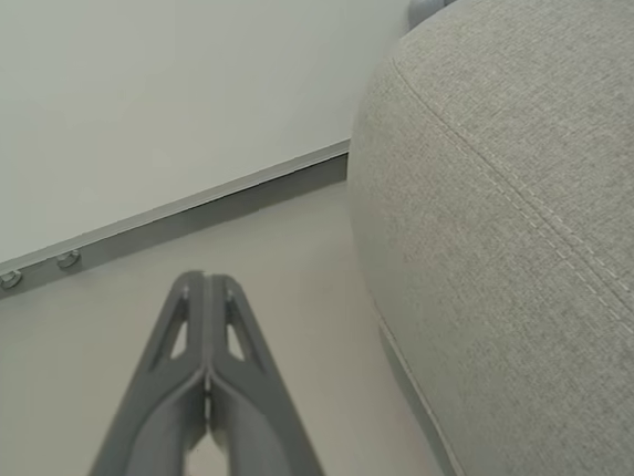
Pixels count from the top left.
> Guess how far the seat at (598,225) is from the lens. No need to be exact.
The camera is 0.24 meters from the seat at (598,225).
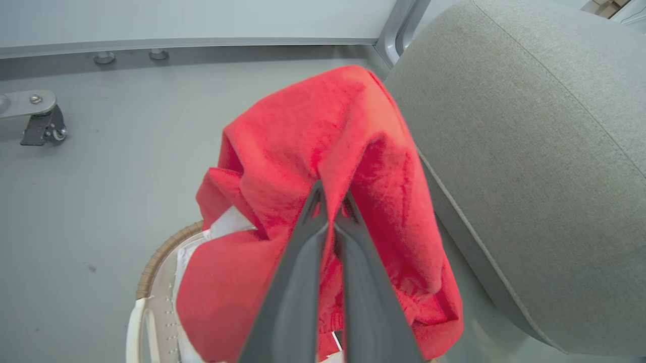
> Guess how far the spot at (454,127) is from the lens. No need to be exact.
The camera is 0.38 meters from the spot at (454,127).
